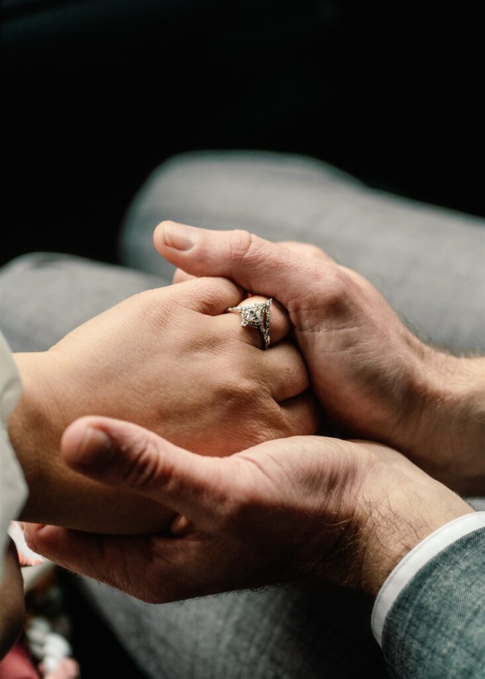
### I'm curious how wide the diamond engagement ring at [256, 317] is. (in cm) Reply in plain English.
To fit around the diamond engagement ring at [256, 317], the fingers should spread 1.8 cm.

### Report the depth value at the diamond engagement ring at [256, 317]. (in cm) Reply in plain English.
The diamond engagement ring at [256, 317] sits 36.1 cm from the camera.

